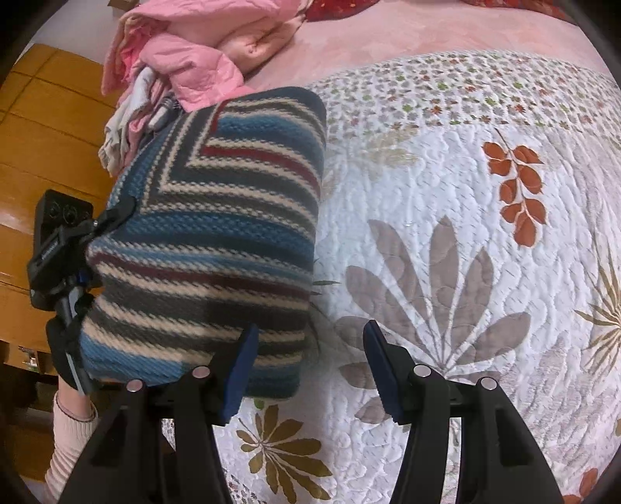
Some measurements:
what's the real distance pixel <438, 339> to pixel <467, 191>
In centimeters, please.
Approximately 12.1 cm.
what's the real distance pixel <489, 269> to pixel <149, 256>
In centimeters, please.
Approximately 22.6 cm.
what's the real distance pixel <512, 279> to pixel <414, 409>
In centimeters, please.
Approximately 13.6 cm.
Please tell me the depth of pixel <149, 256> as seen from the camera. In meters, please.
That's 0.115 m.
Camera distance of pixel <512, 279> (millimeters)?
I'd say 126 mm.
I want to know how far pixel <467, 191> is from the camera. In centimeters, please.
Its depth is about 15.9 cm.
